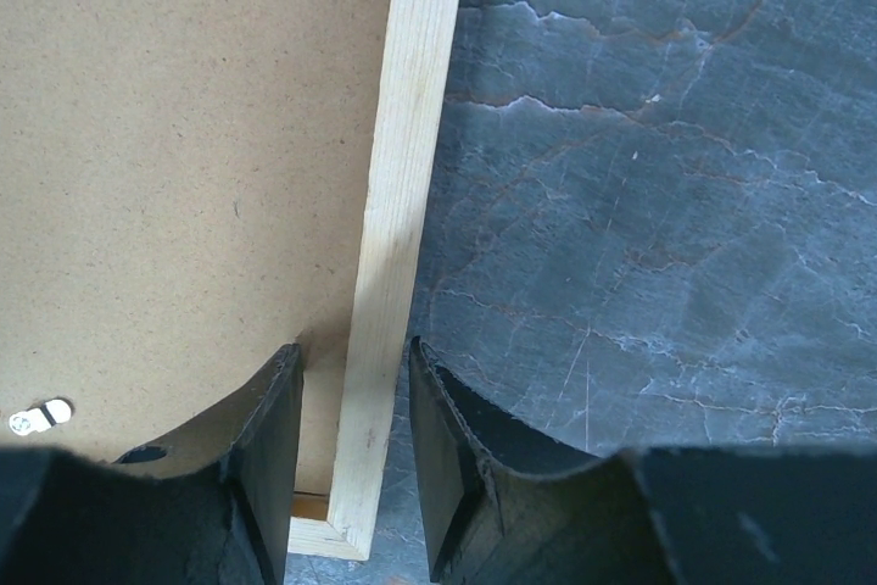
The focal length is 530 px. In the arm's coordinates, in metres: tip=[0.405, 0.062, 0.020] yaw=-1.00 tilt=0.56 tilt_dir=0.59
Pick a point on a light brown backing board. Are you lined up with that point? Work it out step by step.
Light brown backing board: at (107, 171)
Where the gripper would land: (356, 353)
Gap right in the picture ≈ -0.066 m
Gap up in the picture ≈ 0.049 m
Picture right, in the arm's axes = (cos(yaw), sin(yaw)) = (cos(-1.00), sin(-1.00)) = (0.540, -0.841)
Picture up, in the arm's axes = (-sin(yaw), cos(yaw)) = (0.841, 0.540)
Move = gap right · picture right + gap up · picture up = -0.066 · (0.540, -0.841) + 0.049 · (0.841, 0.540) = (0.006, 0.082) m
Target = tip + move = (0.405, 0.062) + (0.006, 0.082) = (0.411, 0.144) m
Distance to move = √(0.006² + 0.082²) = 0.082 m
Lined up (within 0.02 m)? 0.082 ≥ 0.02, so no
